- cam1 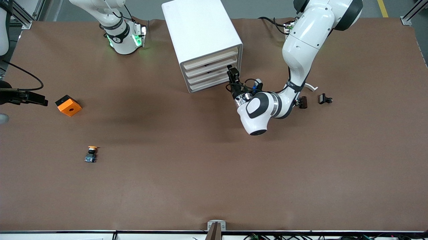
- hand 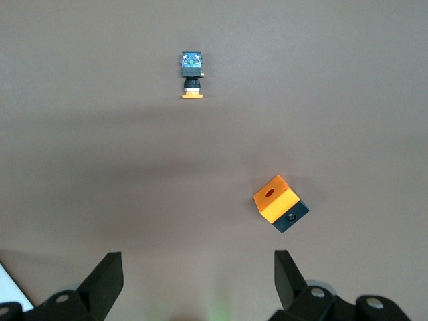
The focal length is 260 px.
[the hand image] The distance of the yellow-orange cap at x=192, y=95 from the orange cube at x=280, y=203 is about 10in.
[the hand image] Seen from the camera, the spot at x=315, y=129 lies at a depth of 20in.
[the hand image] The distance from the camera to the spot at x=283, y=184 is 20in.
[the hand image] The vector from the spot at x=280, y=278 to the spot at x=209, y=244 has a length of 18in.
